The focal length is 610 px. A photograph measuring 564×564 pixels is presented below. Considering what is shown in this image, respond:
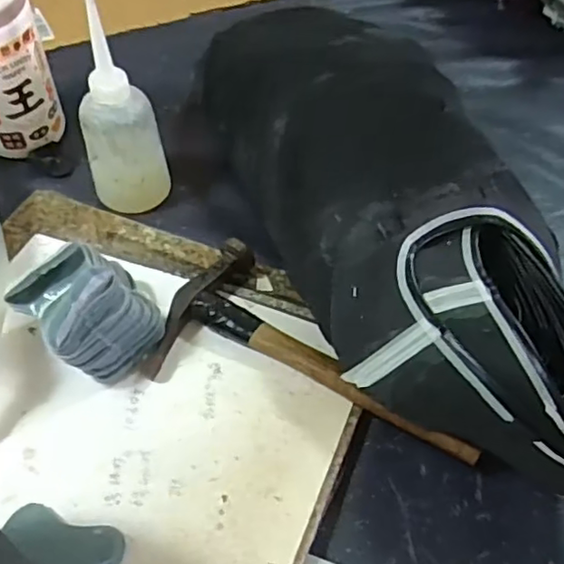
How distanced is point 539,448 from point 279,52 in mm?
369

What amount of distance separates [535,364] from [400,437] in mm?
109

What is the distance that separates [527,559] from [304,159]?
30.0 centimetres

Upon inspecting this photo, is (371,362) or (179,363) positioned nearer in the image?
(371,362)

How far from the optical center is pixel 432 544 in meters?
0.37

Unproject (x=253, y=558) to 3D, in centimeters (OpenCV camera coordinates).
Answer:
(-1.7, 16.2, 34.9)

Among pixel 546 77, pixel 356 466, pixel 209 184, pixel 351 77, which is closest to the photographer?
pixel 356 466

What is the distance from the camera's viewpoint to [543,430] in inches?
13.22

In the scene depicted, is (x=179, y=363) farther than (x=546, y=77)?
No

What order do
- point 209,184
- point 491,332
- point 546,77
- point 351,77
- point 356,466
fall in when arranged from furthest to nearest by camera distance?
point 546,77 > point 209,184 > point 351,77 > point 356,466 > point 491,332

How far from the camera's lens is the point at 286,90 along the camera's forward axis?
501 mm

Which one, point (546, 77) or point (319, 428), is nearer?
point (319, 428)

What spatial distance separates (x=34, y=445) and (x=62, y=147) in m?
0.31

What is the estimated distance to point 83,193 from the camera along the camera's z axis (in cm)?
55.7

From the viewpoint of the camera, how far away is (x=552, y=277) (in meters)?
0.40

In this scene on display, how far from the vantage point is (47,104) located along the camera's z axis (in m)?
0.56

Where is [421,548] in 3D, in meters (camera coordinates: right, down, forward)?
(0.087, 0.166, 0.369)

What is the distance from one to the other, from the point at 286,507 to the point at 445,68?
52.1cm

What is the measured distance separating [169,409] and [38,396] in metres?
0.09

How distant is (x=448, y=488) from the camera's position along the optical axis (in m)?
0.39

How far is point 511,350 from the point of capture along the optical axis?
355 mm

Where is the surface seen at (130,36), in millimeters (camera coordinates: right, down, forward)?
(-168, -270, 712)

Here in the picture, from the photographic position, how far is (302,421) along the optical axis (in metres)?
0.41
